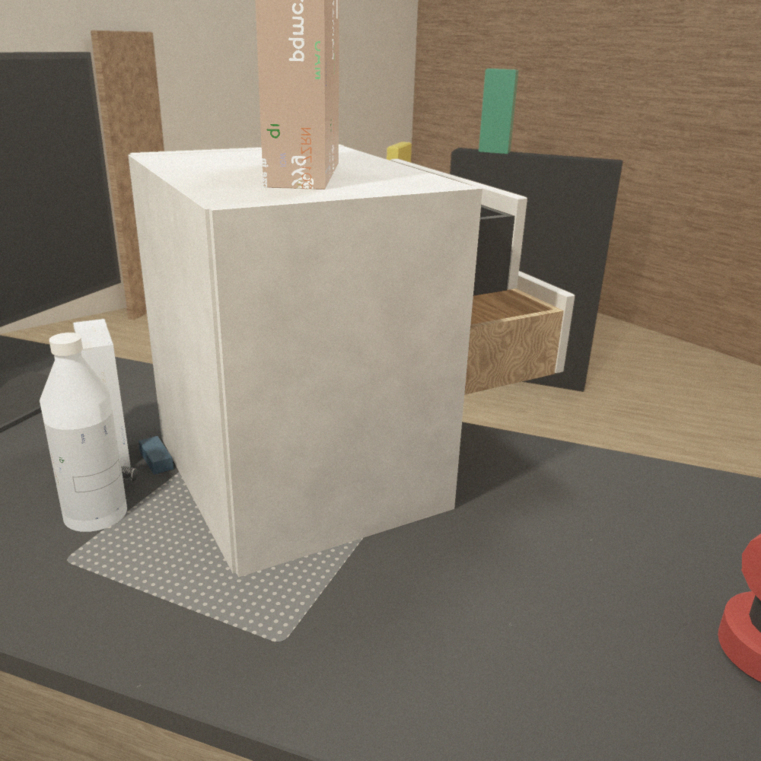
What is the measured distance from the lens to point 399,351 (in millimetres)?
722

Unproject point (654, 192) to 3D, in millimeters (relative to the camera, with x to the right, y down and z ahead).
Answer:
(1301, -889, 3409)

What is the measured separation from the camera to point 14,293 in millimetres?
1050

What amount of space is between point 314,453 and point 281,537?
0.326ft

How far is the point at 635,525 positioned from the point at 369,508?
0.314 m

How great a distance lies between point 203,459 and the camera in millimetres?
764

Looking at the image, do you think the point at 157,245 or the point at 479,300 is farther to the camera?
the point at 479,300

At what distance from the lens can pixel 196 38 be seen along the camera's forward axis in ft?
11.309

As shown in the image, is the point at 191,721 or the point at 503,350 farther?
the point at 503,350

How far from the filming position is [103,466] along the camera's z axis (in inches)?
30.48

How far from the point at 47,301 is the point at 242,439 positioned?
605mm

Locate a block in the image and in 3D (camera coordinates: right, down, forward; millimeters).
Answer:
(156, 455), at (-283, 95, 907)

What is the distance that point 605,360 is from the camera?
127.98 inches

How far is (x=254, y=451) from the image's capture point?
686 mm

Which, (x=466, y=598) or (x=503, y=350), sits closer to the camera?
(x=466, y=598)

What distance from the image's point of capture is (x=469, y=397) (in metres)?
2.874

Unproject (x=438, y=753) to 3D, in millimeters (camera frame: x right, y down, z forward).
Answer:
(45, 292, 562)

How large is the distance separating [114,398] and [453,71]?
3812 mm
